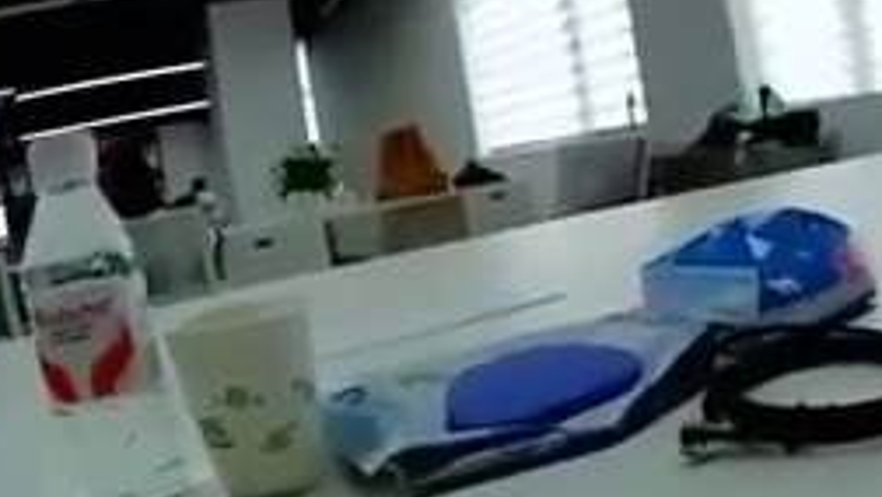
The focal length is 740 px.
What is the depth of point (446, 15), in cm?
490.3
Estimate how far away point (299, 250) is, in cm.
328.3
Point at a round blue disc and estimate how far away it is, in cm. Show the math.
Pixel: (537, 386)
Endpoints: (450, 391), (639, 378)
Size in pixels = √((639 − 450)² + (391 − 378)²) = 189 px
Physical size ≈ 9.8 cm
Distance = focal length × physical size ÷ size in pixels = 740 × 9.8 ÷ 189 = 38.4 cm
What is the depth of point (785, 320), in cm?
40.5
